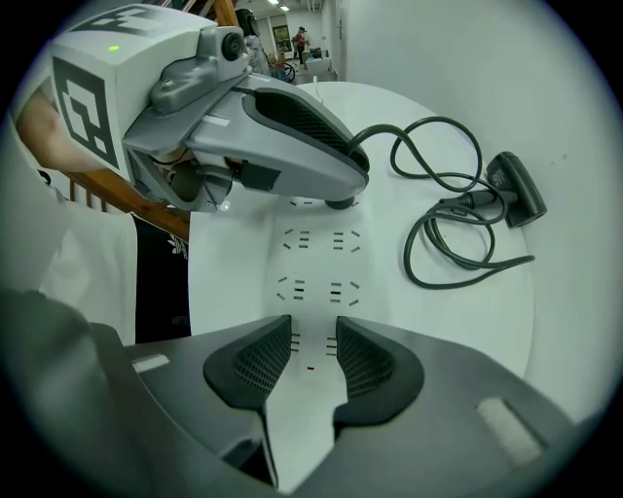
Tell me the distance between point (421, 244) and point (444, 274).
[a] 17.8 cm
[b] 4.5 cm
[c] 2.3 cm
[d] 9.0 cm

b

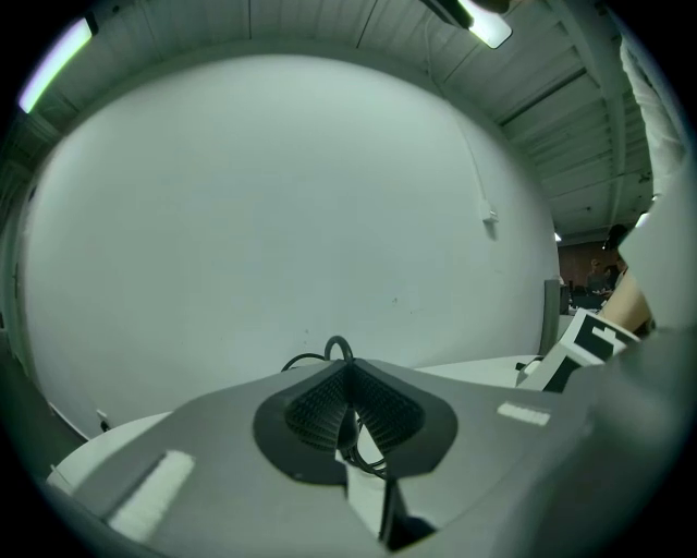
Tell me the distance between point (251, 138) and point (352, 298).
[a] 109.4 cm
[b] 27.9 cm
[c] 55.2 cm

c

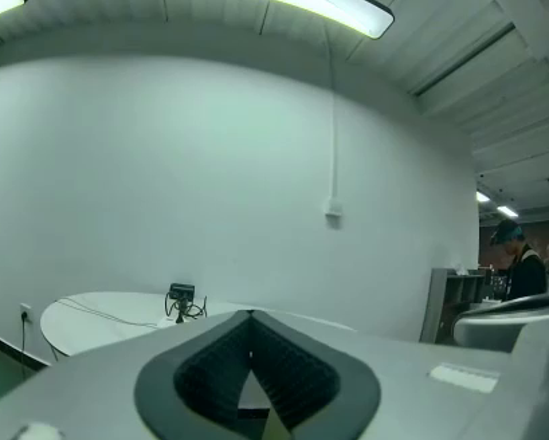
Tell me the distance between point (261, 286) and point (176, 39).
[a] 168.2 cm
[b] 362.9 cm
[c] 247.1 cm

a

